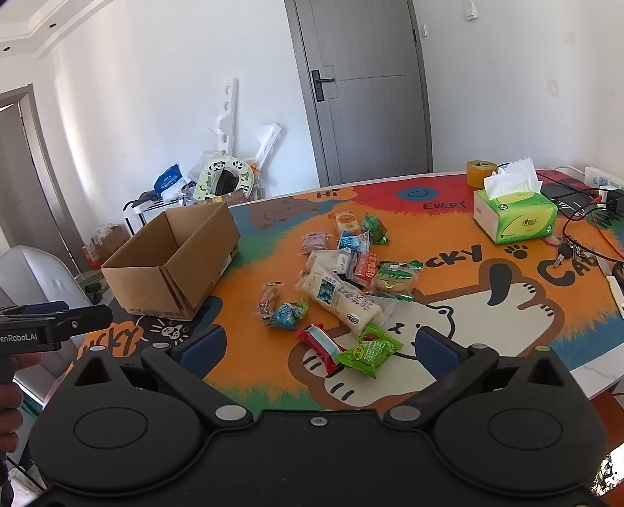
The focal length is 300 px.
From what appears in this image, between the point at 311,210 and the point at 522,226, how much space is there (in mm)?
427

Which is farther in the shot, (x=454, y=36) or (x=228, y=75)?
(x=228, y=75)

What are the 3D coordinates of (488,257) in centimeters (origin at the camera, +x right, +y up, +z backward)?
(26.3, -0.5, -38.8)

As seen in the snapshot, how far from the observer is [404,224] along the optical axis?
1.686 ft

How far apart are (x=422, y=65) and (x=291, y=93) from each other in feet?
3.023

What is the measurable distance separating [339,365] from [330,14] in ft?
6.840

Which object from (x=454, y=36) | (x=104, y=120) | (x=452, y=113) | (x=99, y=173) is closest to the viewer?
(x=454, y=36)

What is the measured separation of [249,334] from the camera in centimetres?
35.4

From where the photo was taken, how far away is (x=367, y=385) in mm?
263

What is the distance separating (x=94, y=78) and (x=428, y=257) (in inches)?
108.51

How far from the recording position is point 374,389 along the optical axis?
25.8 centimetres

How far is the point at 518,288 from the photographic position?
0.320 meters

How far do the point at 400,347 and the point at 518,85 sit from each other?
1083mm

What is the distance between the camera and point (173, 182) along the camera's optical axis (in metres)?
2.059

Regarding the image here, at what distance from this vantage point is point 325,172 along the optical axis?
2.097 m

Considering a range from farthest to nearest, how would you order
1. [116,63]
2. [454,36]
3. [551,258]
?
[116,63]
[454,36]
[551,258]

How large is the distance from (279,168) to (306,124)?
381 mm

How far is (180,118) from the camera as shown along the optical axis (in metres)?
1.879

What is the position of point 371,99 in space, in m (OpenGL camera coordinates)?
(0.400, 1.053, -1.813)

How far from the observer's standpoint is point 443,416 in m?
0.052

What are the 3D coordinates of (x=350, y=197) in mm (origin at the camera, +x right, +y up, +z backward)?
(86, 126, -663)

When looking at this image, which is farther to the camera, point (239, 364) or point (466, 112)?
point (466, 112)

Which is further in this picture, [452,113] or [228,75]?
[228,75]
